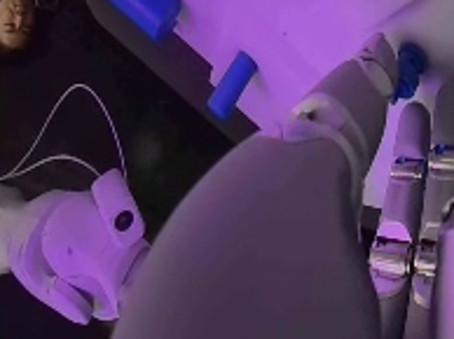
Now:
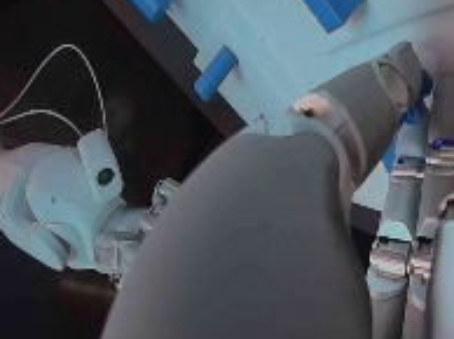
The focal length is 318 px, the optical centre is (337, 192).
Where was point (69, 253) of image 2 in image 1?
[92, 305]
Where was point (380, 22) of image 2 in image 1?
out of view
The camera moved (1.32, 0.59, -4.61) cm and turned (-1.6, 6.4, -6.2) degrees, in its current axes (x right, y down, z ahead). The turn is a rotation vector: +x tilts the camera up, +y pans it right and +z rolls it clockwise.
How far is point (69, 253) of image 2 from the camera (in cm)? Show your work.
In image 1: (92, 305)
Lens distortion: too large to triangulate
Depth by eye ≈ 28.3 cm
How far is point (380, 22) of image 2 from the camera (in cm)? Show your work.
In image 1: out of view, so can't triangulate
Depth by eye ≈ 11.9 cm
